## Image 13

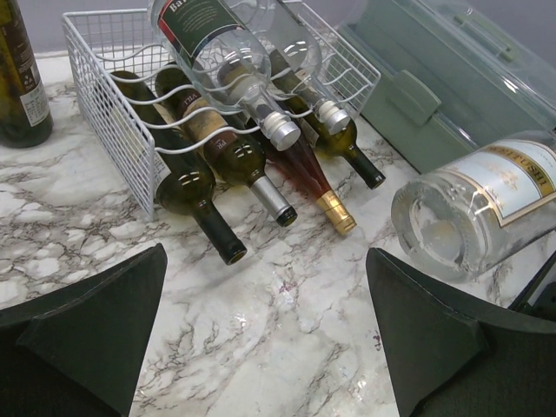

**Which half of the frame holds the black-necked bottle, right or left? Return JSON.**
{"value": "left"}

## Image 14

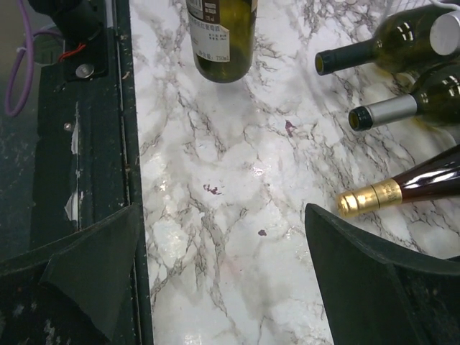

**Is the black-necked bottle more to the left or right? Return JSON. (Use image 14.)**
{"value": "right"}

